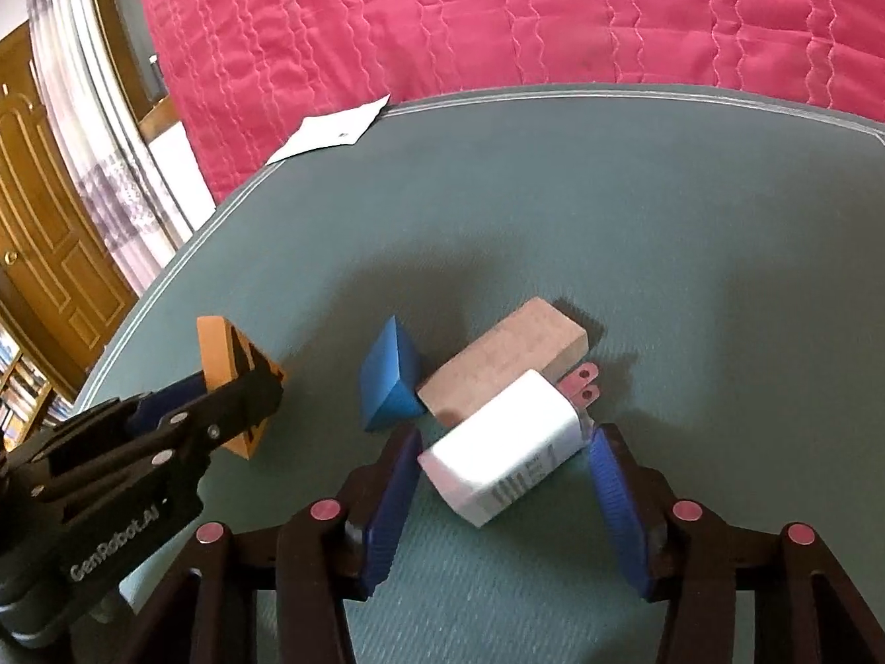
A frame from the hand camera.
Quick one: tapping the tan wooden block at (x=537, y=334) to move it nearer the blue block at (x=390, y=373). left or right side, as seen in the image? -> Right
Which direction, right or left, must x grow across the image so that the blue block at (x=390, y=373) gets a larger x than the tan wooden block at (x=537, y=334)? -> Left
